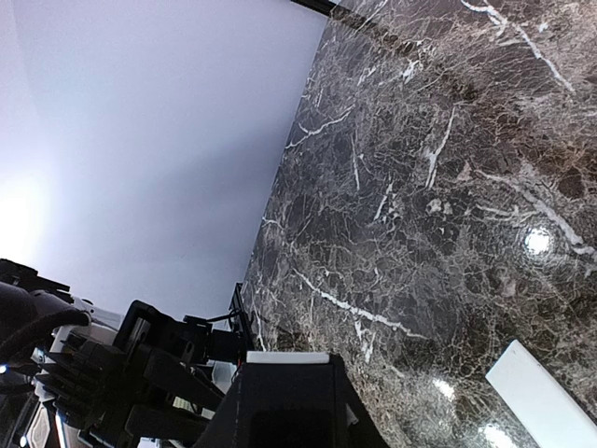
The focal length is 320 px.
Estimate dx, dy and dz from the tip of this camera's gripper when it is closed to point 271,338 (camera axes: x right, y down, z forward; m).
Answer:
(-0.028, 0.125, 0.384)

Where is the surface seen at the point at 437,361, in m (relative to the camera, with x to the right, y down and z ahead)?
(0.099, 0.091, 0.184)

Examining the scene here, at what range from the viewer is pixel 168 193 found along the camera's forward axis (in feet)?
2.231

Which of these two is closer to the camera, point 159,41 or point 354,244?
point 354,244

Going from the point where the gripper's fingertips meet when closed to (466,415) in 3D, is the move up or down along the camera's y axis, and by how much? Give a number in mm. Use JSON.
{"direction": "down", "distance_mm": 62}

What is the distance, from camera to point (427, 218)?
23.1cm

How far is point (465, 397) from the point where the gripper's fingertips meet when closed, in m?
0.133

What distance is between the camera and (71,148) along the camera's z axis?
59.3 centimetres

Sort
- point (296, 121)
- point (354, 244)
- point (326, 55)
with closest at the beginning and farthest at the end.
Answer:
point (354, 244)
point (326, 55)
point (296, 121)

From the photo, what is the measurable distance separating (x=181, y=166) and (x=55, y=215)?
33.7 centimetres

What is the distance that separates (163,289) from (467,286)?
70.9cm

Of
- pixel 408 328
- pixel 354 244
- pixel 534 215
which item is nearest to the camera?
pixel 534 215

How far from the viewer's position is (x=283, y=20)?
2.102ft

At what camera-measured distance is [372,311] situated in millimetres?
269

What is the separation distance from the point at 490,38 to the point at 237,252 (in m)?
0.671

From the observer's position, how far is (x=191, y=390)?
6.23 inches

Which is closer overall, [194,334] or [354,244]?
[354,244]

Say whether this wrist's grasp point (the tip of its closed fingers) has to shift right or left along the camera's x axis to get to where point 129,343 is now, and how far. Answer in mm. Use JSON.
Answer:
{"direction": "left", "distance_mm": 96}

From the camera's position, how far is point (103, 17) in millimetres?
531

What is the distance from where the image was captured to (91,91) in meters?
0.573

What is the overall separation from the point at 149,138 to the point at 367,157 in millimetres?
506

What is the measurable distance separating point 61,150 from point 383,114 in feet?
2.221

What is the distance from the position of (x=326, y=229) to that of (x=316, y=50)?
454mm

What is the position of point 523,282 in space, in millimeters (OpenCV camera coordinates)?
(129, 32, 142)

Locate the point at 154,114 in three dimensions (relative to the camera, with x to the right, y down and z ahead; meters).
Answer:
(-0.295, -0.240, 0.627)

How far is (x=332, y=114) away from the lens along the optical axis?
46.3 cm
